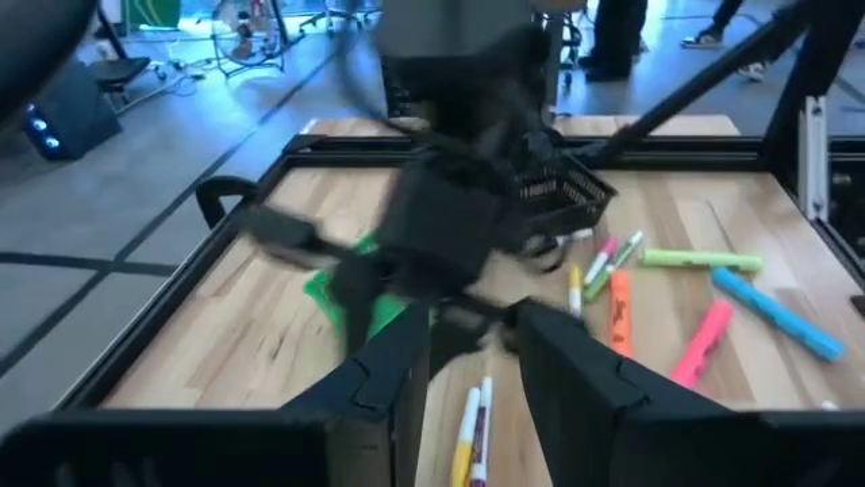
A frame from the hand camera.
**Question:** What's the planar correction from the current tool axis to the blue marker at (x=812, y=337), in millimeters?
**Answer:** right: 319 millimetres and down: 147 millimetres

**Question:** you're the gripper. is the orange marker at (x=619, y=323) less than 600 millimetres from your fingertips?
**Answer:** yes

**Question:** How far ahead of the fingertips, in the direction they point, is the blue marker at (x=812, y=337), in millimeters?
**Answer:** 234 millimetres

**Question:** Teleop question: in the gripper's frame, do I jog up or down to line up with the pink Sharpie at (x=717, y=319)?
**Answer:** down

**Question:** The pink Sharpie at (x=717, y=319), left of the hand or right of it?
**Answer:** right

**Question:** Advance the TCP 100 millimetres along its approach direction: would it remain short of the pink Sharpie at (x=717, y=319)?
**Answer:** yes

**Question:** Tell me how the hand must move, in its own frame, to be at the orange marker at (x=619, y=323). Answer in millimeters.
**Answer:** right: 161 millimetres, down: 151 millimetres and forward: 263 millimetres

